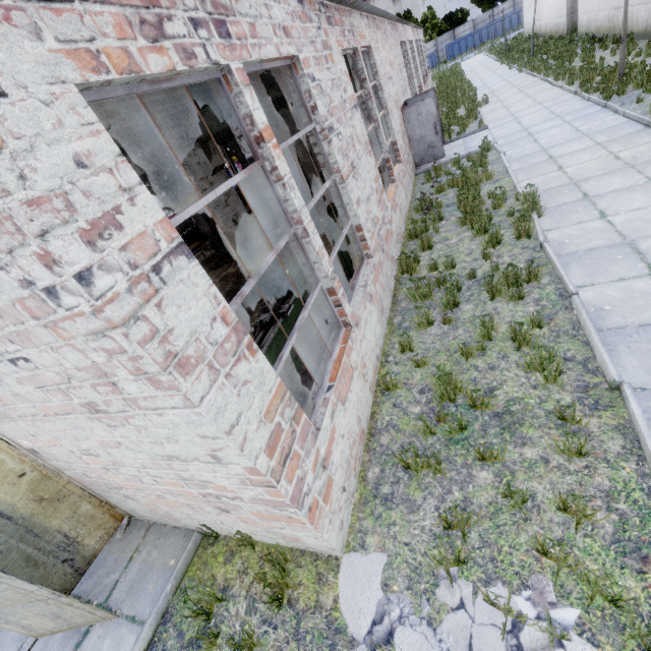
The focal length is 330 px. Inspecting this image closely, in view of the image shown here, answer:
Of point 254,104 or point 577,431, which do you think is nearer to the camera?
point 254,104

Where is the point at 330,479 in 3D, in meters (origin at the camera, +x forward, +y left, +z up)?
(3.42, -0.05, -1.62)

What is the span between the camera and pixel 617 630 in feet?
7.68

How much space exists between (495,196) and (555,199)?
1.21 meters

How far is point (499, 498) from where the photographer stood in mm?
3256

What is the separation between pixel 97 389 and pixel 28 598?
288 centimetres

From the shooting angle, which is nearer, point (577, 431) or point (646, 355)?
point (577, 431)

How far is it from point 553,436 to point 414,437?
1.49m

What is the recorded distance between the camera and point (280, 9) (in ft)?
13.4

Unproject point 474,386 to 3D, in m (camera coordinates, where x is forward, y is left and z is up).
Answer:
(4.38, -2.00, -0.81)

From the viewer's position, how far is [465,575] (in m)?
2.91

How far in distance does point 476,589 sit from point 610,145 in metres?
10.4

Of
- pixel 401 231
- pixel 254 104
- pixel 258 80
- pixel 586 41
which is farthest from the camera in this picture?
pixel 586 41

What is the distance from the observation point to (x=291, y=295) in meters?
5.78

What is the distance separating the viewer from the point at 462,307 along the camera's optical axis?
568cm

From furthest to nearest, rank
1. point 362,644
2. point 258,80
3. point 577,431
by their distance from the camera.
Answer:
point 258,80, point 577,431, point 362,644

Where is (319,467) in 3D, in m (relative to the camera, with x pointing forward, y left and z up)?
(3.28, 0.06, -1.43)

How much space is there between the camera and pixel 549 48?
2116cm

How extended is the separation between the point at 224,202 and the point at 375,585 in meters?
7.21

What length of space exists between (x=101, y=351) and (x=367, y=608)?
3177mm

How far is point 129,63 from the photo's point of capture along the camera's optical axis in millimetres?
2018

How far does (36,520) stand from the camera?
4059 mm

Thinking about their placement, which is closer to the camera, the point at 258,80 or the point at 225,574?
the point at 225,574
